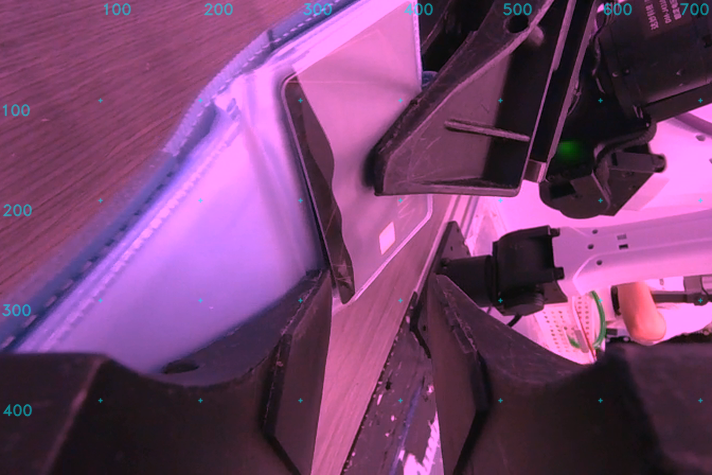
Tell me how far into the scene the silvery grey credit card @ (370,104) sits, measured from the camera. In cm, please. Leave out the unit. 12.9
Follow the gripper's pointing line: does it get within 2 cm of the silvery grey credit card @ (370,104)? no
